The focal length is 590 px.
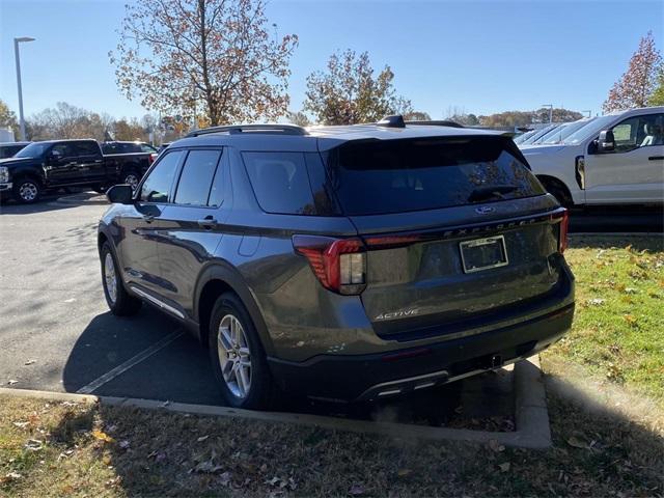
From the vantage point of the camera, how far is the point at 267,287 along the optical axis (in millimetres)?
3324

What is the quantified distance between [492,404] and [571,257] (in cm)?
395

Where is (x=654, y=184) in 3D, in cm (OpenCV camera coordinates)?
(480, -97, 887)

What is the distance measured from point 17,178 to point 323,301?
19.0 meters

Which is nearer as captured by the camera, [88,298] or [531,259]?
[531,259]

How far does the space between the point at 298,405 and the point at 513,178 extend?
198 cm

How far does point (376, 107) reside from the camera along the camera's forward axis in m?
25.1

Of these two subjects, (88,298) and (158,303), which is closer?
(158,303)

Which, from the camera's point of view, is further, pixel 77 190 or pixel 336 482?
pixel 77 190

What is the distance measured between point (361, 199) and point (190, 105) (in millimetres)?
16616

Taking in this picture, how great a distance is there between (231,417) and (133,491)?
29.4 inches

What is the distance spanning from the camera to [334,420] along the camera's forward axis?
357 cm

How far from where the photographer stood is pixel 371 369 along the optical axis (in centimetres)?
300

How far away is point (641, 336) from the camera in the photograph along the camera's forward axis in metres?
4.61

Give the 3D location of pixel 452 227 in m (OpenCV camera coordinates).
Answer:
(0.63, -0.11, 3.10)

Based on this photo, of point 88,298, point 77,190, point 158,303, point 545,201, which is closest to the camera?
point 545,201

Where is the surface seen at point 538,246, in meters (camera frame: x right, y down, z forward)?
(1.23, -0.02, 3.54)

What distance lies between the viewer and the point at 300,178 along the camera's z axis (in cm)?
332

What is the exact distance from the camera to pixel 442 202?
3.23 meters

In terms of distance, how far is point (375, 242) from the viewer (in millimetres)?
2953

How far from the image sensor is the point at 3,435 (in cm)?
370

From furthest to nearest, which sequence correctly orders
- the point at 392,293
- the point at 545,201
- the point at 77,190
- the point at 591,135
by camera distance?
the point at 77,190 → the point at 591,135 → the point at 545,201 → the point at 392,293

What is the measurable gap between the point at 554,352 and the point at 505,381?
533 mm
